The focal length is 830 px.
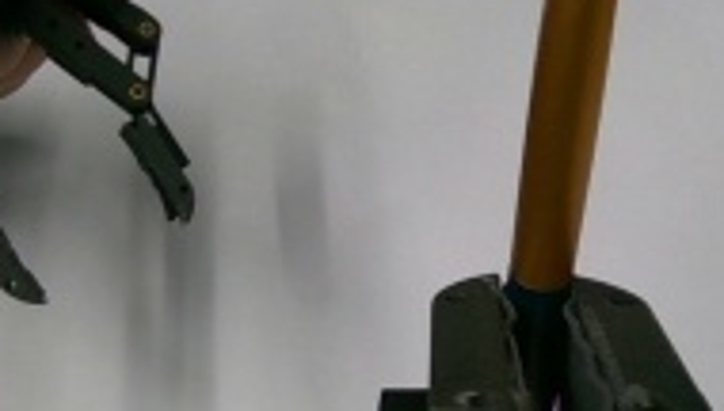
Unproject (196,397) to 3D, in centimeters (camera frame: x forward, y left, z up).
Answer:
(33.0, 6.5, -7.7)

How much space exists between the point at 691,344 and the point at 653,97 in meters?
0.134

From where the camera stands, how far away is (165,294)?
0.366 metres

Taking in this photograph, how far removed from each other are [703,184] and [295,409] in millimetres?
197

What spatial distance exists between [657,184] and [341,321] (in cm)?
14.9

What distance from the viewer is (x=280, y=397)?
323 mm

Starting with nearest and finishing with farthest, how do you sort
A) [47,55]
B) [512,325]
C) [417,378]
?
[512,325]
[47,55]
[417,378]

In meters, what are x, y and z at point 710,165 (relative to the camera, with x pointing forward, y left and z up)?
(0.354, -0.154, 0.018)

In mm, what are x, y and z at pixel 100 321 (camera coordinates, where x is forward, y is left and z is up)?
(364, 111, -51)

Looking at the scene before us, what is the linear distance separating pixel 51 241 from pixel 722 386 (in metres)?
0.300

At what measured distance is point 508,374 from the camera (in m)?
0.082

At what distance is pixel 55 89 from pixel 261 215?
160mm

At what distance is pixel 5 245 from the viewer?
0.281m

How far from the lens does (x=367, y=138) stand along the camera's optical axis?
0.403 m

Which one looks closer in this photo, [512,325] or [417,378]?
[512,325]

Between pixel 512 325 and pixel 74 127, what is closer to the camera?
pixel 512 325

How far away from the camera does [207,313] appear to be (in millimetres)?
355

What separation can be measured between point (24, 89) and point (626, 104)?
319mm

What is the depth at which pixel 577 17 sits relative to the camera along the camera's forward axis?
0.084m

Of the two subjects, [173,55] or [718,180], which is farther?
[173,55]

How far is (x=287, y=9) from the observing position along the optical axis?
18.68 inches

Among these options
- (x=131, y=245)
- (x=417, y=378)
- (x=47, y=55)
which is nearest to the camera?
(x=47, y=55)

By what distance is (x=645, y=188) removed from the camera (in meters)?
0.353
